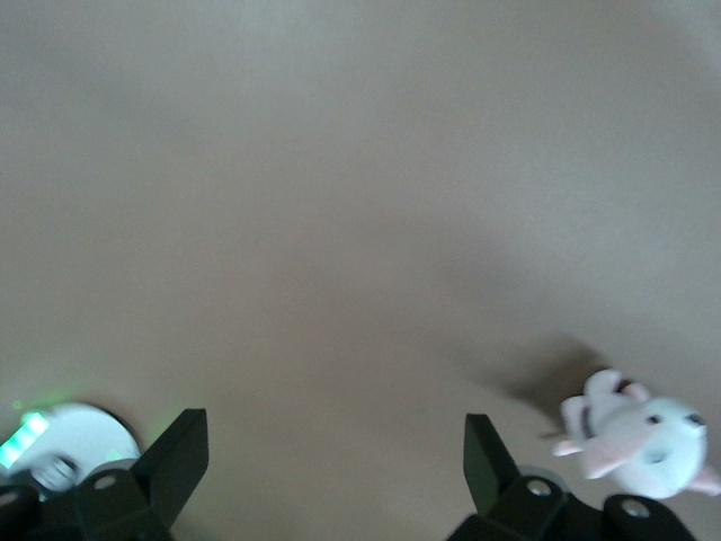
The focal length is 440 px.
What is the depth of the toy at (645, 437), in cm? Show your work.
Actual span ≈ 11.9 cm
Opposite edges: (622, 487), (665, 398)
Span in the image = sqrt((665 - 622)^2 + (487 - 398)^2) = 99 px
Distance from the camera = focal length * actual span / span in the image = 440 * 11.9 / 99 = 52.9 cm
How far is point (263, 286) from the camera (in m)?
0.565
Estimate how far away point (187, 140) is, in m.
0.509
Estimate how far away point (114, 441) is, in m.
0.638
